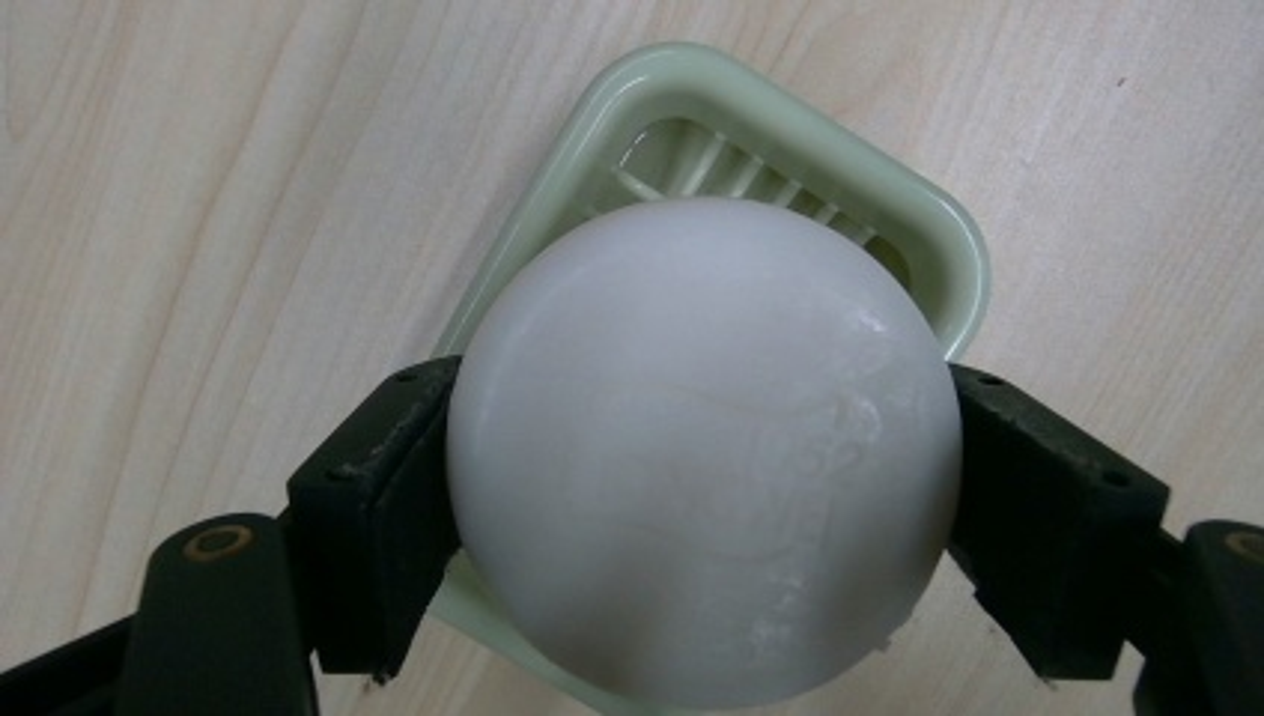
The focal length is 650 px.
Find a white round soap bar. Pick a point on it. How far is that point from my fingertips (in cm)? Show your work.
Where the fingertips would meet: pixel (687, 401), depth ≈ 11.4 cm
White round soap bar: pixel (705, 428), depth ≈ 7.2 cm
Ahead = object depth - fingertip depth = 7.2 - 11.4 = -4.2 cm
Right of the fingertips ≈ -0.2 cm
Down from the fingertips ≈ 0.0 cm
Straight-line distance = √(ahead² + right² + down²) = √((-4.2)² + (-0.2)² + 0.0²) = 4.2 cm
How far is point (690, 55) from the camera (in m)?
0.12
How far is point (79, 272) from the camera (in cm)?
15.9
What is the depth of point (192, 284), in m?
0.16
